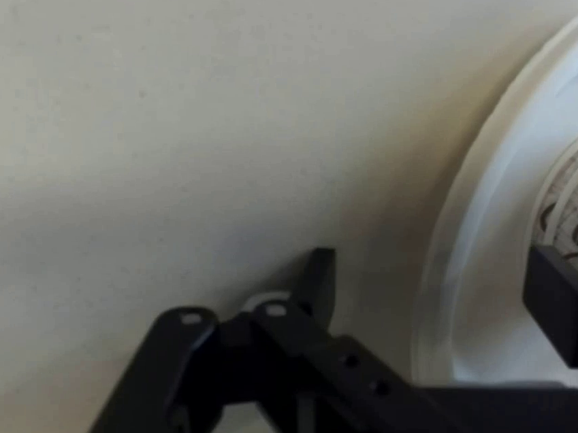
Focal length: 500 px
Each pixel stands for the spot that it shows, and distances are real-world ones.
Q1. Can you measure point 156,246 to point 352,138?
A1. 64 millimetres

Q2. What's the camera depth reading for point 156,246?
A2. 133 millimetres

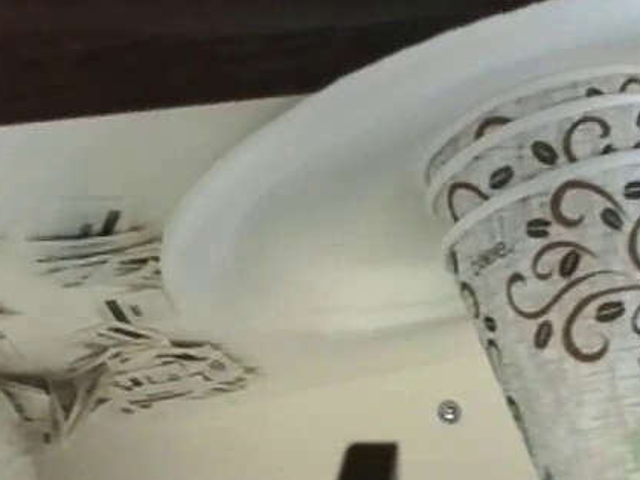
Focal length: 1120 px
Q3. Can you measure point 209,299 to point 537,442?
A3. 116 millimetres

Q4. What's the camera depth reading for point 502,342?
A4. 326 millimetres

